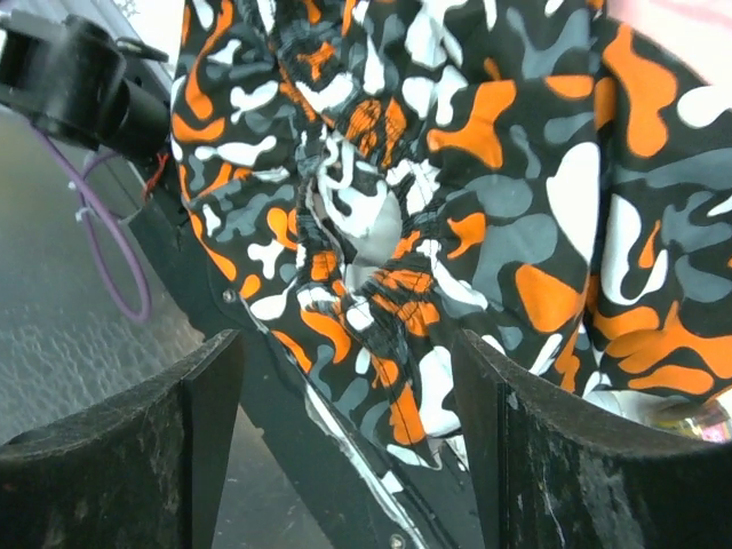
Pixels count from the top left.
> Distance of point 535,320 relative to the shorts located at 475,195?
roughly 2.4 inches
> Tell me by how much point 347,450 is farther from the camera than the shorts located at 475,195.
roughly 6.5 inches
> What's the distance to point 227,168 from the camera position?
roughly 12.9 inches
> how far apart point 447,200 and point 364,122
roughly 2.6 inches
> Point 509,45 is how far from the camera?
roughly 7.9 inches
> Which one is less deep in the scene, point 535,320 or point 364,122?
point 535,320
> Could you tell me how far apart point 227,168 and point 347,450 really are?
roughly 8.9 inches
